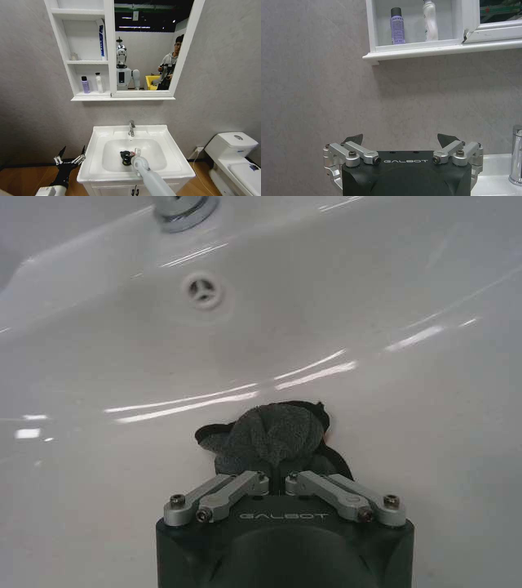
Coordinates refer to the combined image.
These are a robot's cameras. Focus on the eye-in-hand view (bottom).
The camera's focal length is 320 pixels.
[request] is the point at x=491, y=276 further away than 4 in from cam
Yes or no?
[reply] yes
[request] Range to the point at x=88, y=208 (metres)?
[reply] 0.271
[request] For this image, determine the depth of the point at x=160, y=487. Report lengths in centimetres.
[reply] 27.1
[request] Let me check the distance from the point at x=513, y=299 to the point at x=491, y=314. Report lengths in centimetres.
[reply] 1.6
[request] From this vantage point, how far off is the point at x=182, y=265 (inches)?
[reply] 8.8
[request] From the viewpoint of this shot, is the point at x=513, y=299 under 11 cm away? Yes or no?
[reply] no
